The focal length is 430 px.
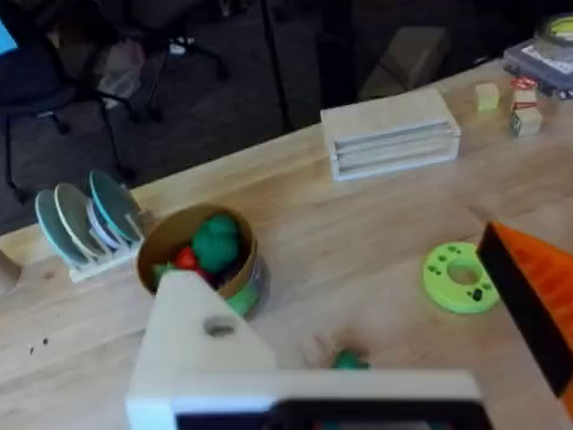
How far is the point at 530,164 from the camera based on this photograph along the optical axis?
623 mm

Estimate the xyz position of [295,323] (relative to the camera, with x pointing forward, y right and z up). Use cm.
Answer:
(52.0, 1.1, -13.0)

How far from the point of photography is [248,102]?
2438 millimetres

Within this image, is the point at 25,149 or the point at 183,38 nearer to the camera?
the point at 25,149

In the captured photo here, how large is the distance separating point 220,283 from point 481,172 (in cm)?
40.0

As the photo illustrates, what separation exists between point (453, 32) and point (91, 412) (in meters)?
2.657

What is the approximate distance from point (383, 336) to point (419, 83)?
194.1 cm

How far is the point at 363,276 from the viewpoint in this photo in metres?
0.547

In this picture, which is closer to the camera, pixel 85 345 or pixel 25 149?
pixel 85 345

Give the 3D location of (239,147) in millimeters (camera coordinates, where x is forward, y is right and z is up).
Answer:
(2191, -238, 340)

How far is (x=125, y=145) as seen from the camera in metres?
2.367

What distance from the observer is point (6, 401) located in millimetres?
515

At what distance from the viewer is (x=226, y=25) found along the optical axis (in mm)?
3084

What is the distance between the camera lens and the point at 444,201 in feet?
1.985

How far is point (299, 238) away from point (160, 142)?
1906mm

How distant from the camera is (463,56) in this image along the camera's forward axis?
235.2 centimetres

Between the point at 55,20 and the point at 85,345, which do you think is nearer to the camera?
the point at 85,345

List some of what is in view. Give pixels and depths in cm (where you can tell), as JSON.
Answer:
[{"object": "vegetable", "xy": [347, 357], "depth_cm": 45.3}, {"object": "bare white holder", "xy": [198, 341]}]
